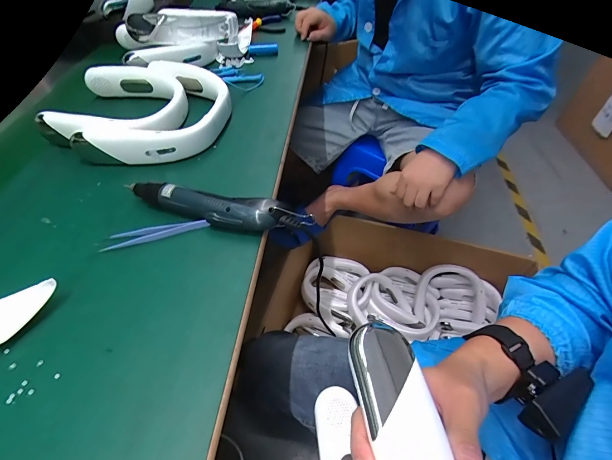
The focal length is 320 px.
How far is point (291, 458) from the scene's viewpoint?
0.906m

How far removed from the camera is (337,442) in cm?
34.5

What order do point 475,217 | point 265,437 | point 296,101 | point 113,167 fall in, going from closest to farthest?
point 113,167
point 296,101
point 265,437
point 475,217

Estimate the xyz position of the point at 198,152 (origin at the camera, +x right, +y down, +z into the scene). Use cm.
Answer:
(-16.9, -12.2, 50.2)

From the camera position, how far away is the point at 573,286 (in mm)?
351

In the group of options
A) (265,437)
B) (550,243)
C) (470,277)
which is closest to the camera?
(265,437)

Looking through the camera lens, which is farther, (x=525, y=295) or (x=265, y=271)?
(x=265, y=271)

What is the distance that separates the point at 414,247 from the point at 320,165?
0.424m

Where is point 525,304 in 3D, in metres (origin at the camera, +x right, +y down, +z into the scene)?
(0.238, 0.081, 0.349)

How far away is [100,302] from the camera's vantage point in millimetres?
351

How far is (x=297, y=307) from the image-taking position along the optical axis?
1124mm

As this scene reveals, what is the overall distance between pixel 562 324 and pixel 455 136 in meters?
0.361

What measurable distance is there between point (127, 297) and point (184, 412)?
14.5cm

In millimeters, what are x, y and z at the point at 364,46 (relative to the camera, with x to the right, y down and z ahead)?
(155, -488, 855)

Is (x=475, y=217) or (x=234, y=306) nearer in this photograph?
(x=234, y=306)

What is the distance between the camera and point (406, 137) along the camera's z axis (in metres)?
0.793

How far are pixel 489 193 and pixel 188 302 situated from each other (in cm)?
160.5

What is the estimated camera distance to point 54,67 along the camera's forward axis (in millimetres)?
862

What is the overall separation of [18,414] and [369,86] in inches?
36.94

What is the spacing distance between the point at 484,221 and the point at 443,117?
1.130 m

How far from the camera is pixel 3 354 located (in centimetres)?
31.2

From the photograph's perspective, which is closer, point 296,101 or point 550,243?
point 296,101

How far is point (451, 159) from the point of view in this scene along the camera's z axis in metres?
0.573
